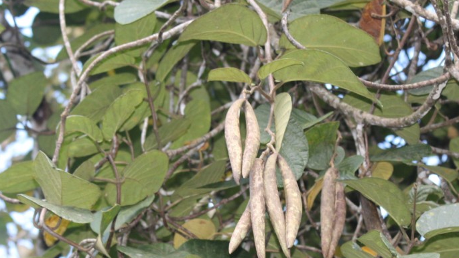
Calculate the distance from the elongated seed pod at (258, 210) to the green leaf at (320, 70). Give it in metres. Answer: 0.172 metres
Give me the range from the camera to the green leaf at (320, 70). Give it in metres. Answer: 1.053 metres
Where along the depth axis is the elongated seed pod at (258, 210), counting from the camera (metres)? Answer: 0.954 metres
